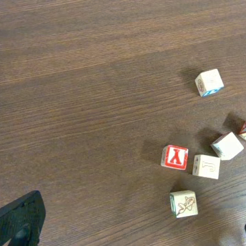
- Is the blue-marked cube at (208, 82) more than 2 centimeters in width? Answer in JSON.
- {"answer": true}
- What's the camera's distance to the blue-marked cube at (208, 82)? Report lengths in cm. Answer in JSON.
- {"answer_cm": 34.3}
